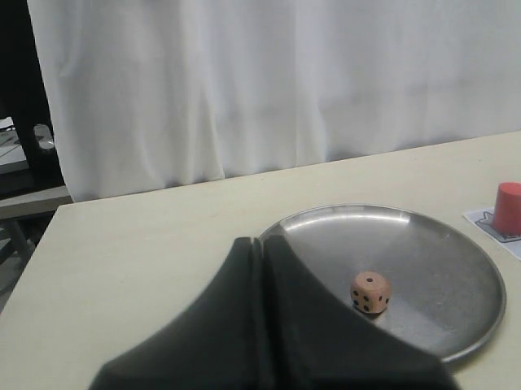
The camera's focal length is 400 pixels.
How far ahead along the tool axis is the die at column 370, row 293 from the TCP, in metres?

0.202 meters

Move the end effector until it points at the die at column 370, row 293 — how far in each direction, sideways and vertical, in metres?

Right: 0.099 meters, then down: 0.154 meters

Can you confirm the plate at column 440, row 269 lies to the right of the end effector? True or false?

True

would 0.1 meters of forward travel leave the gripper short of the plate at column 440, row 269
True or false?

True

